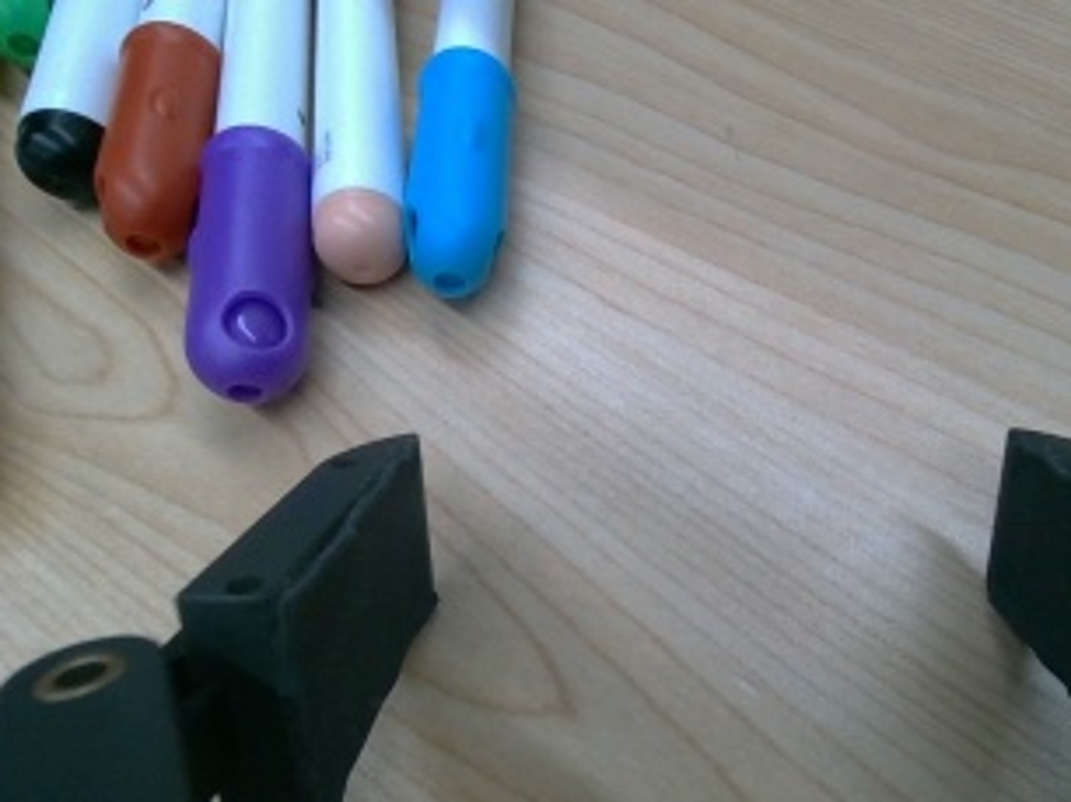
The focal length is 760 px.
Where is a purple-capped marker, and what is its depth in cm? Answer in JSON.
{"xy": [253, 264], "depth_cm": 10.9}
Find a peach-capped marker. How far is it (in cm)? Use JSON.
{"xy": [355, 103], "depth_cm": 12.9}
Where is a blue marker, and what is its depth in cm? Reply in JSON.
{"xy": [463, 120], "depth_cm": 12.6}
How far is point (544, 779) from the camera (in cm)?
9.2
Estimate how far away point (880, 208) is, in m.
0.138
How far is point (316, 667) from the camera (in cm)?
6.1
